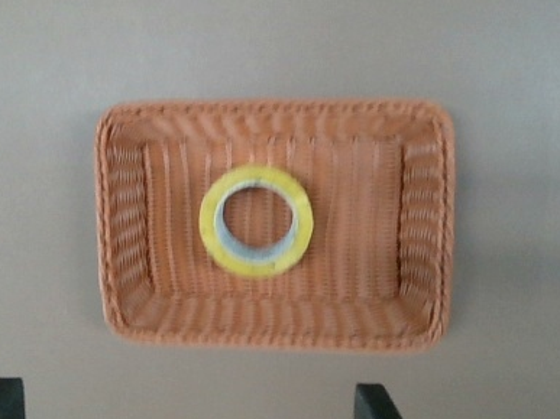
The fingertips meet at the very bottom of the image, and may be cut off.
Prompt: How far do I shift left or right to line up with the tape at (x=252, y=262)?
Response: right by 3.6 cm

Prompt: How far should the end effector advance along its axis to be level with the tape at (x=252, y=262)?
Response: 40.5 cm

